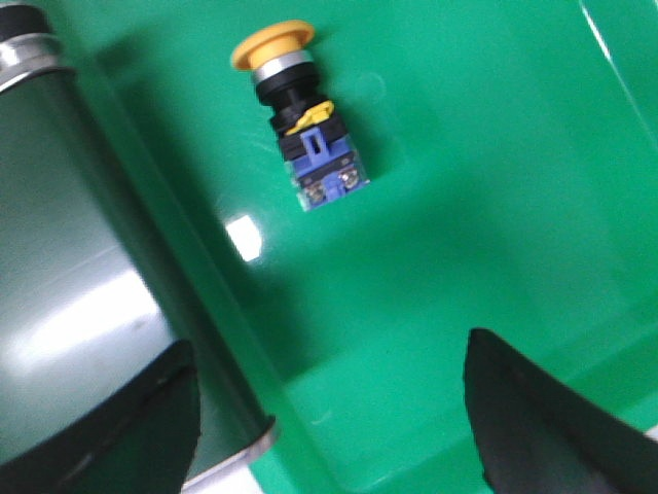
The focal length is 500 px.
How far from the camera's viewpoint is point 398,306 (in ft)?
0.817

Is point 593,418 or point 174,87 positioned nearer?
point 593,418

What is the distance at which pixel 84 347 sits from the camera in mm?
181

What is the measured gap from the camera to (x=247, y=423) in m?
0.189

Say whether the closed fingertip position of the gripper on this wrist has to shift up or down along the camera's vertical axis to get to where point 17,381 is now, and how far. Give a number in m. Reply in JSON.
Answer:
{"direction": "down", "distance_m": 0.020}

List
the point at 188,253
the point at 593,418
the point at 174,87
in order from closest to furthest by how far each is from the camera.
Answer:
the point at 593,418
the point at 188,253
the point at 174,87

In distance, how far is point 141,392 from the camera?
8.8 centimetres

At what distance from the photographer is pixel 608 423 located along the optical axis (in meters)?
0.076

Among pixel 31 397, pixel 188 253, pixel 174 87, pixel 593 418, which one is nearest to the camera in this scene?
pixel 593 418

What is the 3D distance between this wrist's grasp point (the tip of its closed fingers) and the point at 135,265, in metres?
0.099

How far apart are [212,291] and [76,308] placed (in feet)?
0.219

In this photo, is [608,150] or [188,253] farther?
[608,150]

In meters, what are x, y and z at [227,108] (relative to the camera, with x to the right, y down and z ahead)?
(-0.047, -0.060, 0.243)

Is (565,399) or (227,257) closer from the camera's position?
(565,399)

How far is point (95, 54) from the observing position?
0.787ft

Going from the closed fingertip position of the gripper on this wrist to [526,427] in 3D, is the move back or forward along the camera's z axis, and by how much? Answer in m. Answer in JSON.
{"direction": "back", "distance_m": 0.032}

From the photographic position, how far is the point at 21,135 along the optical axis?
17.6 cm

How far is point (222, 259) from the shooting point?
24.6cm

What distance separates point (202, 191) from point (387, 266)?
0.317 ft

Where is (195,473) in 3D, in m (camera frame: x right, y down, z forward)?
(-0.046, 0.085, 0.182)

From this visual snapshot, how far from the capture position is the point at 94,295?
181 mm

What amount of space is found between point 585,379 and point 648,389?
0.026 meters

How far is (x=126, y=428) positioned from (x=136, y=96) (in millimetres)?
199

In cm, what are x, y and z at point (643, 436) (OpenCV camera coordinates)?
(4.5, 2.8, 7.2)

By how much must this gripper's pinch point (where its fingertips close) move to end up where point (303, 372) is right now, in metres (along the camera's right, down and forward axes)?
(-0.014, 0.036, 0.133)

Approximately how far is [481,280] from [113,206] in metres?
0.170

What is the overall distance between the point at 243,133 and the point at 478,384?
0.573 feet
